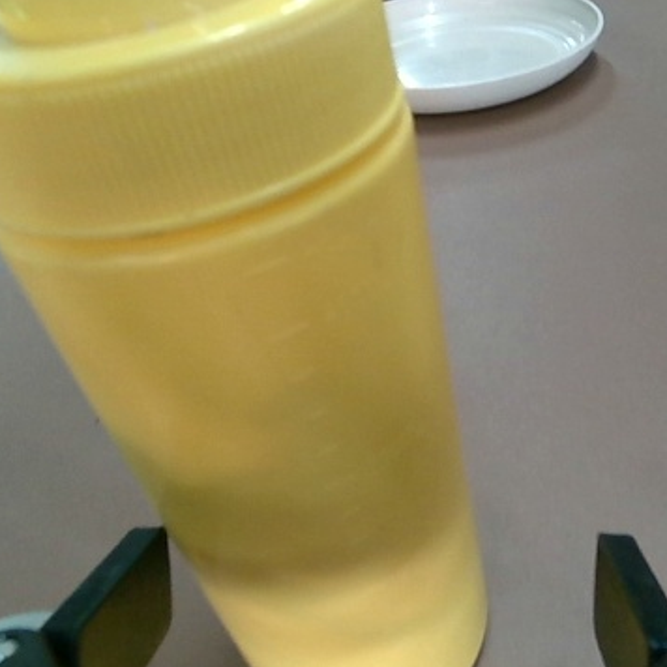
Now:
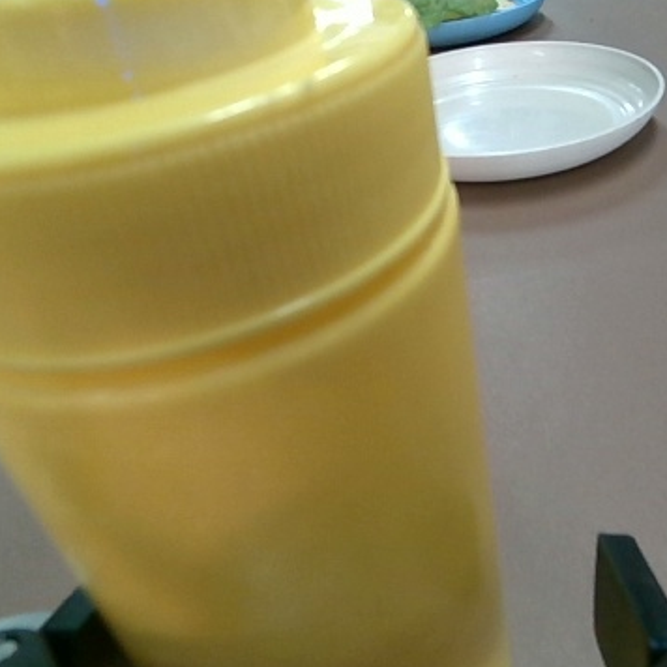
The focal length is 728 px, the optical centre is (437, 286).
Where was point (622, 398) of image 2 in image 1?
[576, 279]
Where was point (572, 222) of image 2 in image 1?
[525, 143]
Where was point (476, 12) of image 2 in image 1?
out of view
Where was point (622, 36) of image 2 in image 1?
out of view
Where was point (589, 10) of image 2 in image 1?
out of view
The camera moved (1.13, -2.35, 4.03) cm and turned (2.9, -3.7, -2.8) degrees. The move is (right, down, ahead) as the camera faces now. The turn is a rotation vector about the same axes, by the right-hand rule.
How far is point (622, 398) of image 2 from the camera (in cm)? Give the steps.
Match in image 1: (576, 279)
Lens distortion: small
Without the rotation = (576, 279) rotated by (-2.9, 3.7, 2.8) degrees = (625, 324)
Shift in y = 324 - 398 = -74 px
Pixels from centre = 324 - 286 = 38 px
Depth = (focal length * move down - pixels from centre * move ahead) / shift = (728 * (-2.35) - 38 * 4.03) / (-74) = (-1710.8 - 153.14) / (-74) = -1863.94 / (-74) = 25.2 cm
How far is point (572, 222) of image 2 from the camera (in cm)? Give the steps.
Match in image 1: (525, 143)
Lens distortion: small
Without the rotation = (525, 143) rotated by (-2.9, 3.7, 2.8) degrees = (578, 185)
Shift in y = 185 - 222 = -37 px
Pixels from centre = 185 - 286 = -101 px
Depth = (focal length * move down - pixels from centre * move ahead) / shift = (728 * (-2.35) - (-101) * 4.03) / (-37) = (-1710.8 - (-407.03)) / (-37) = -1303.77 / (-37) = 35.2 cm
